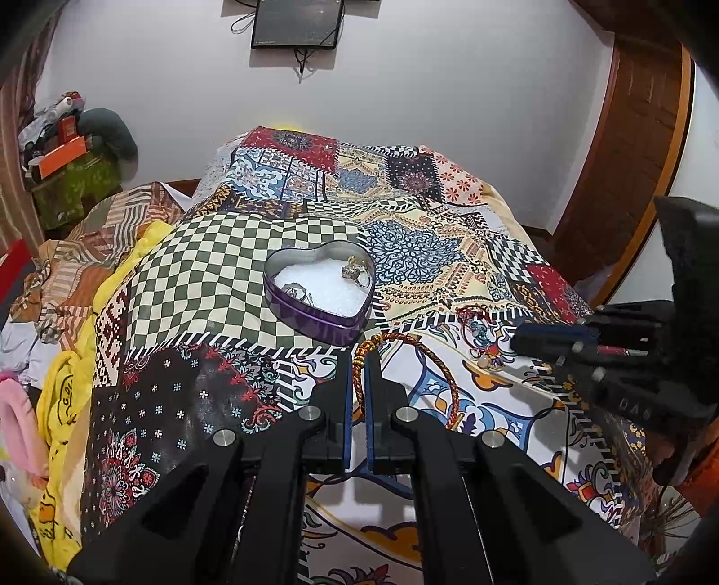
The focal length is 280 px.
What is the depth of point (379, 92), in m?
1.133
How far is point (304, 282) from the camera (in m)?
0.237
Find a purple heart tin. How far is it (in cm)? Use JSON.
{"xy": [323, 326], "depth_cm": 20.9}
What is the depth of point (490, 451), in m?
0.059
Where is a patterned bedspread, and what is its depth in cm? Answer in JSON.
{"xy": [196, 356], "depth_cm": 16.9}
